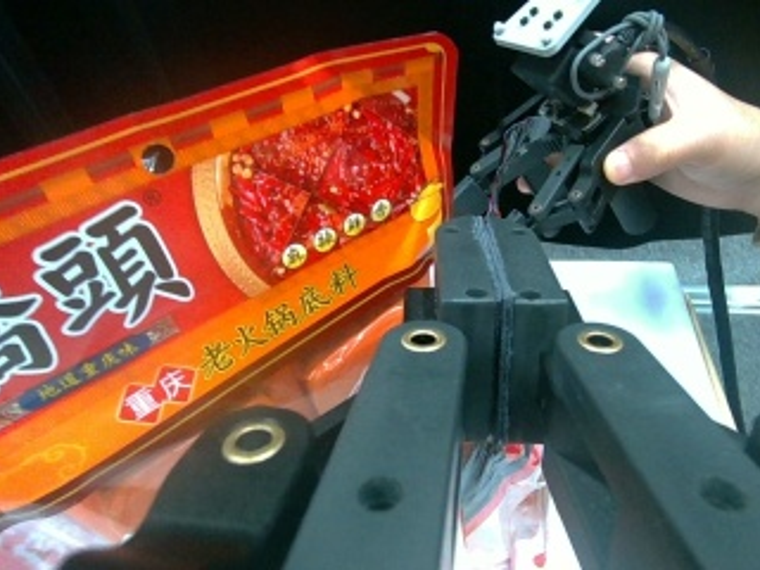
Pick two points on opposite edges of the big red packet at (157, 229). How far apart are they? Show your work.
Actual span ≈ 8.6 cm
Endpoints: (98, 126), (245, 384)
Span in pixels = sqrt((245 - 98)^2 + (384 - 126)^2) = 297 px
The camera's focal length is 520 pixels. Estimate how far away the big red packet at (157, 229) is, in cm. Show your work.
Depth = focal length * actual span / span in pixels = 520 * 8.6 / 297 = 15.1 cm
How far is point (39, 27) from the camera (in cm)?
106.3
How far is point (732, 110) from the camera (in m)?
0.281
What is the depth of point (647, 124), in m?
0.278
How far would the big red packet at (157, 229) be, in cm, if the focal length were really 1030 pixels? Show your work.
Depth = focal length * actual span / span in pixels = 1030 * 8.6 / 297 = 29.8 cm
